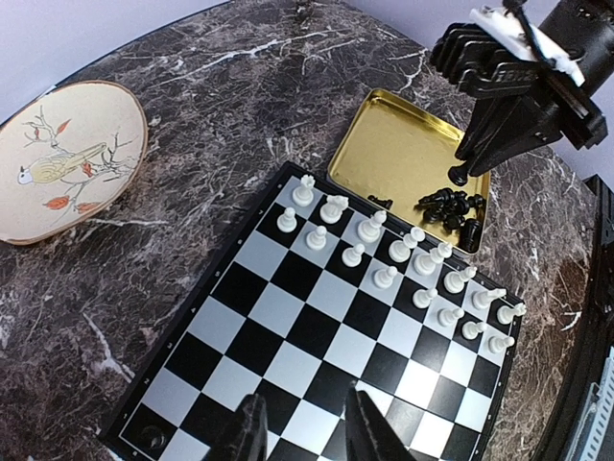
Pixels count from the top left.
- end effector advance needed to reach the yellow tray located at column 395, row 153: 29.3cm
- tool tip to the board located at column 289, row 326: 14.3cm
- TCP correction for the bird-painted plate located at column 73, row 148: Left 23.3cm; up 5.3cm
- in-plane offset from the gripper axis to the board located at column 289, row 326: Left 1.0cm; down 7.1cm
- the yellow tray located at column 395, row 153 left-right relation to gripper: Right
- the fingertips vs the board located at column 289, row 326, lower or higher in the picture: Lower
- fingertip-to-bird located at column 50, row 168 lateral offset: Left 25.1cm
